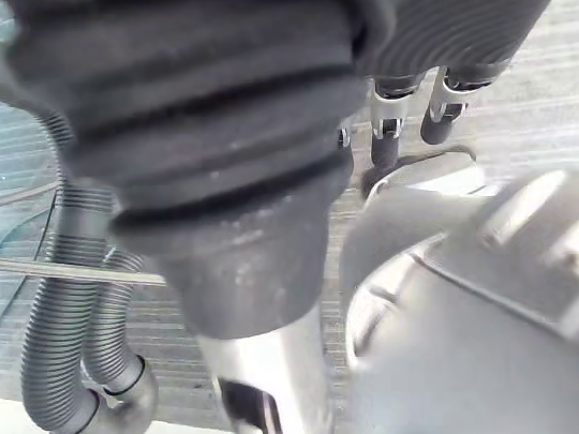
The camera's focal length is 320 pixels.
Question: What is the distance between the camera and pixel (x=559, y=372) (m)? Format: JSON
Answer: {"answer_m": 0.069}

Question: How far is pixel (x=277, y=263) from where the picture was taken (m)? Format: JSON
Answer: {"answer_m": 0.059}

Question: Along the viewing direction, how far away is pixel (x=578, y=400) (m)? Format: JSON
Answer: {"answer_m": 0.065}

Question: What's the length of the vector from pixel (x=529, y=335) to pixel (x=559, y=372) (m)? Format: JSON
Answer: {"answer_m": 0.009}

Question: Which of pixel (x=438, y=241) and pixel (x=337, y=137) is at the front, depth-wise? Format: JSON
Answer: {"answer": "pixel (x=337, y=137)"}

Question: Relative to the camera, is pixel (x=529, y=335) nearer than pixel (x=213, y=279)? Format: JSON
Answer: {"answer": false}

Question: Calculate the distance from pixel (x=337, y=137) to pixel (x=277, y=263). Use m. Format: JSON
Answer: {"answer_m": 0.028}

